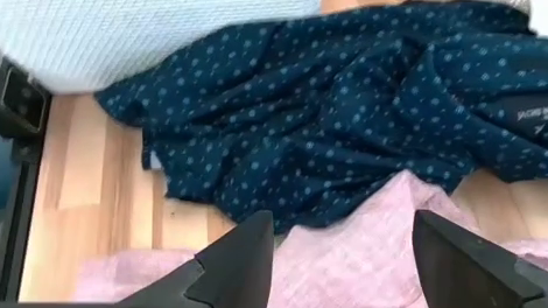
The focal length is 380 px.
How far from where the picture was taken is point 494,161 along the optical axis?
26.8cm

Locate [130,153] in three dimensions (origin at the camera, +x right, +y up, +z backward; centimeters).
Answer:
(-12.4, 0.0, -33.8)

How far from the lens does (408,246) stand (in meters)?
0.200

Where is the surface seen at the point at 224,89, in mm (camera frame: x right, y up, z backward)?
(-39, 52, -308)

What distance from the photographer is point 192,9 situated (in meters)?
0.298

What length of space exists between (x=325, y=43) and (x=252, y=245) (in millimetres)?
263

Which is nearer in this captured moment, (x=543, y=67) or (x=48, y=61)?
(x=543, y=67)

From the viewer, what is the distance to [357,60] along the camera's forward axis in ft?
0.887

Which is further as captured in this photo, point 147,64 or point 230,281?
point 147,64

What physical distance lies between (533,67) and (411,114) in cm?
9.2

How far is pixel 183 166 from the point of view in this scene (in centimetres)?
29.5

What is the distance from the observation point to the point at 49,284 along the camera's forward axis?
0.288 m

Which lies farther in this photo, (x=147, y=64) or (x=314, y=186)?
(x=147, y=64)

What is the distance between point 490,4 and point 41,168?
419 mm

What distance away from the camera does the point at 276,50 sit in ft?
1.030

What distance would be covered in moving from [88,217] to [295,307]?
20.0cm

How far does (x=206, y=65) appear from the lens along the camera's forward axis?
0.306m
